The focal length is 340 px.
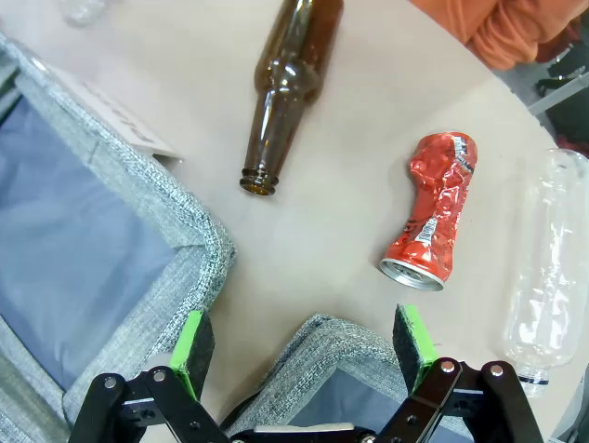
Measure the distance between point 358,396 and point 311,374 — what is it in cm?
10.6

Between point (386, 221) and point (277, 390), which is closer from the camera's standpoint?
point (277, 390)

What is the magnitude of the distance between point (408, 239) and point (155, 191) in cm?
17.7

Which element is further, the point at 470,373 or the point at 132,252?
the point at 132,252

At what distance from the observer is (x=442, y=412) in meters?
0.075

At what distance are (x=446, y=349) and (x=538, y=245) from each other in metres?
0.157

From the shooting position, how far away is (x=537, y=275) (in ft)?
0.949

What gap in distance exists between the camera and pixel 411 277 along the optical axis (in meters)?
0.261

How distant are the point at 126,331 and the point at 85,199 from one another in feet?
0.358

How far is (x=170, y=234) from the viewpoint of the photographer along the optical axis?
230mm

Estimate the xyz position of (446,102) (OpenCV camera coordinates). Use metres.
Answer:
(0.151, -0.119, 0.299)

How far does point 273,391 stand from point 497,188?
0.279 meters

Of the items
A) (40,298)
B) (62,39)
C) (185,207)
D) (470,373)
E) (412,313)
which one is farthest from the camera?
(62,39)

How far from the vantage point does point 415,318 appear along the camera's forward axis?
0.413ft

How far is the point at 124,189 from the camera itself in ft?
0.756

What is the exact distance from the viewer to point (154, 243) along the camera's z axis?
0.784 feet

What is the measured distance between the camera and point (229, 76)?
26.8 centimetres

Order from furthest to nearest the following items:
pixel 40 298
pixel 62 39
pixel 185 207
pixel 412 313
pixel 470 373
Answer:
pixel 62 39
pixel 40 298
pixel 185 207
pixel 412 313
pixel 470 373

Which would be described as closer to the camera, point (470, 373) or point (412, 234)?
point (470, 373)

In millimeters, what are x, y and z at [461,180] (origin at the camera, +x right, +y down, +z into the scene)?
(128, -32, 236)

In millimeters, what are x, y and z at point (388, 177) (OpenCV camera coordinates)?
(80, -38, 277)

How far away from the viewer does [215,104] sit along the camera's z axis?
0.263 meters

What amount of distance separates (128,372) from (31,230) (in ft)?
0.492
